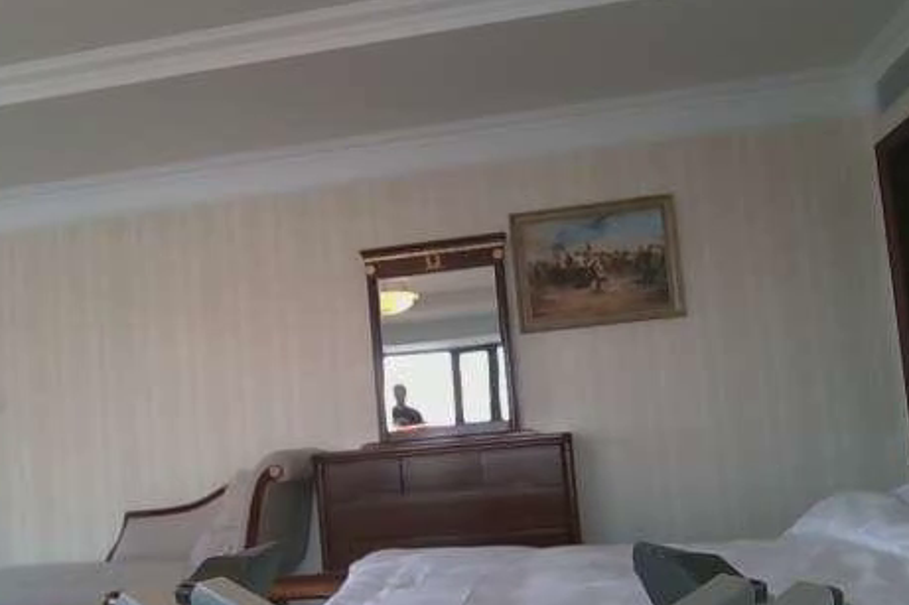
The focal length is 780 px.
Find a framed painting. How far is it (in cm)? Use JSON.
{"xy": [598, 263], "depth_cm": 375.4}
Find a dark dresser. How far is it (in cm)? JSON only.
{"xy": [472, 489], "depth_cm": 333.8}
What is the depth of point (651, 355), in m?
3.702
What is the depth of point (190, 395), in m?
4.053
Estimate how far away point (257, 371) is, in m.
4.004
